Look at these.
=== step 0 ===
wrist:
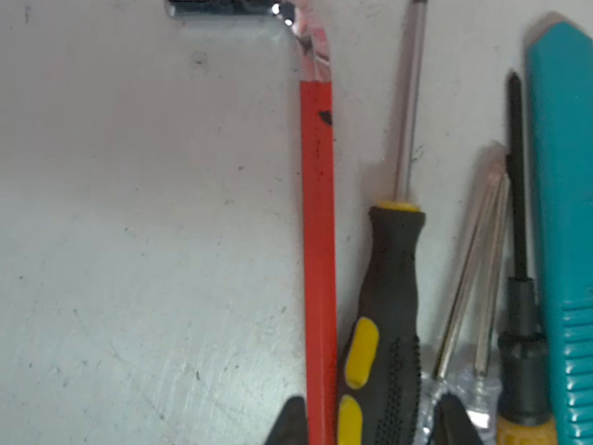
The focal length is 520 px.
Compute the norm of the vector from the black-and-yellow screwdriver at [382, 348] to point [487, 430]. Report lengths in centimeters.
A string stretched from the black-and-yellow screwdriver at [382, 348] to point [487, 430] would measure 4.9 centimeters.
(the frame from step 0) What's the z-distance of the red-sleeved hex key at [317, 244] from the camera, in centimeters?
The camera sees the red-sleeved hex key at [317, 244] at a depth of 16.8 centimeters.
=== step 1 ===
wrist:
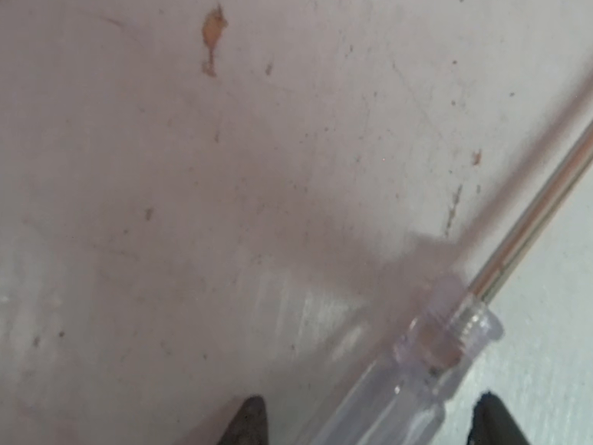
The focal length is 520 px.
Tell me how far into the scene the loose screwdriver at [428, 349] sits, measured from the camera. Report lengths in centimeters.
Along the camera's viewing axis, the loose screwdriver at [428, 349] is 10.9 centimeters out.
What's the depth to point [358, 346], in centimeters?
From where the picture was taken, point [358, 346] is about 10.7 centimeters away.
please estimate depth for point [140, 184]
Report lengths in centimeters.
The camera is separated from point [140, 184] by 9.2 centimeters.
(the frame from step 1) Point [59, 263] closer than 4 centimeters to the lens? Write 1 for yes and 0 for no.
0
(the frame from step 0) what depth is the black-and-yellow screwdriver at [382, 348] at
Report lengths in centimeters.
The distance from the camera to the black-and-yellow screwdriver at [382, 348] is 16.2 centimeters.
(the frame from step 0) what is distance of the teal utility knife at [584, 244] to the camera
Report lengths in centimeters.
The camera sees the teal utility knife at [584, 244] at a depth of 16.4 centimeters.
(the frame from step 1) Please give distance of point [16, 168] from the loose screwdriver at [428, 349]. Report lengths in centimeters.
The straight-line distance between point [16, 168] and the loose screwdriver at [428, 349] is 8.2 centimeters.
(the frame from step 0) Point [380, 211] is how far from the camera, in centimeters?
The distance between the lens and point [380, 211] is 16.4 centimeters.
